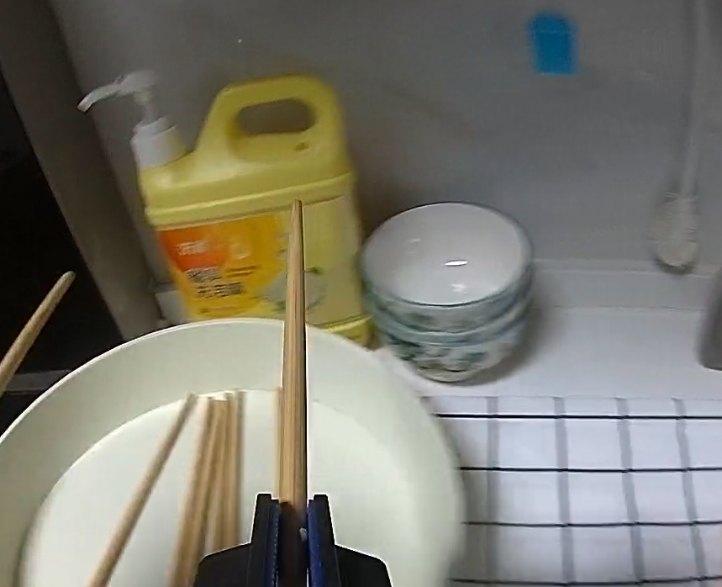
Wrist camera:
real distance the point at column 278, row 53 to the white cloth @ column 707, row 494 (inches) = 16.7
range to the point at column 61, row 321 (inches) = 15.6
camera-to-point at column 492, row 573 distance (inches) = 10.1
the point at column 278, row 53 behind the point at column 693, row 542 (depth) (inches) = 3.8
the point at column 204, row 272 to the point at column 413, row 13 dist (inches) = 9.4
